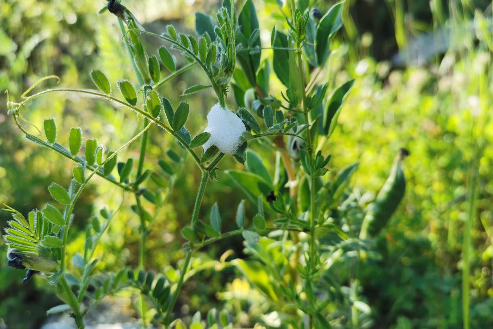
Q: What's the actual width across the white foam mass at (223, 130) (inches)? Leave out the unit.
A: 0.5
Q: Please give distance of the oval green leaflet at (75, 140) from the white foam mass at (223, 130). In inches, please. Leave out the unit.
A: 1.9
